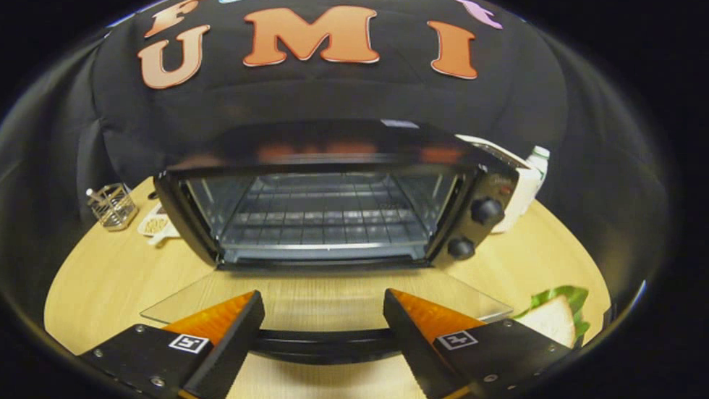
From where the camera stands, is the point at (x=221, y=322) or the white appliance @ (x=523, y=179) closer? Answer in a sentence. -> Looking at the point at (x=221, y=322) and the white appliance @ (x=523, y=179), what sits nearer the lens is the point at (x=221, y=322).
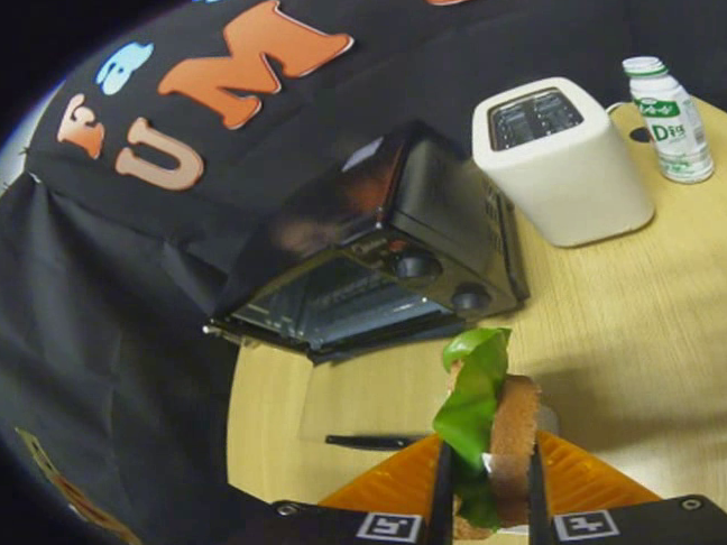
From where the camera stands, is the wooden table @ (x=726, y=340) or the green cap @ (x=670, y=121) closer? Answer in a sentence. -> Looking at the wooden table @ (x=726, y=340) and the green cap @ (x=670, y=121), what sits nearer the lens is the wooden table.
